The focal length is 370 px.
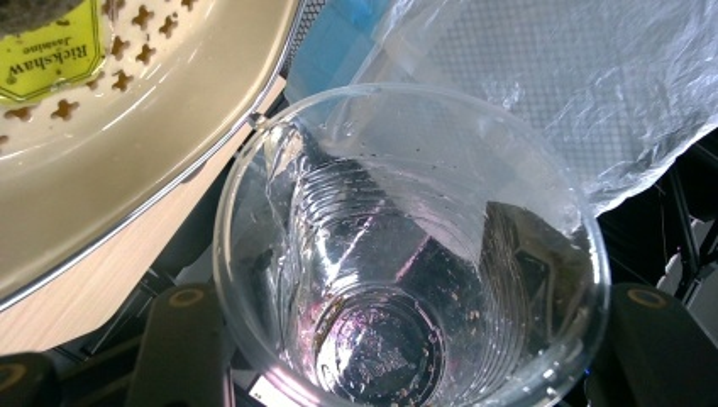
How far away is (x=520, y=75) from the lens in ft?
0.480

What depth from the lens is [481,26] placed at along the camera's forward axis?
0.469 feet

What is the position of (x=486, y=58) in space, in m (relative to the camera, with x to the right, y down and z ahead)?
(0.052, -0.058, 0.148)

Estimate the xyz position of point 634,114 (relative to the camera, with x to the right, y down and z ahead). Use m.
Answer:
(0.104, -0.034, 0.138)

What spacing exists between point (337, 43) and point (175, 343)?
14.9cm

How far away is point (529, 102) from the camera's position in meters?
0.149

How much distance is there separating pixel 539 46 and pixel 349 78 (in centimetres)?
8.1

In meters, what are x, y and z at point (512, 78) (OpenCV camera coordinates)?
(0.062, -0.050, 0.148)

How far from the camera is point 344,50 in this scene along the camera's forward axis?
0.171 meters

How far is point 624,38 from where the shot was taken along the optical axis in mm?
129

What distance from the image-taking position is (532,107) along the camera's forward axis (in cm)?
14.9

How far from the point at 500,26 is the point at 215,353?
0.478ft

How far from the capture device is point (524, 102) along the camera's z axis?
0.490 feet

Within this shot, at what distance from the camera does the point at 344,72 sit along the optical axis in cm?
17.5

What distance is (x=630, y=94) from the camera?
136mm
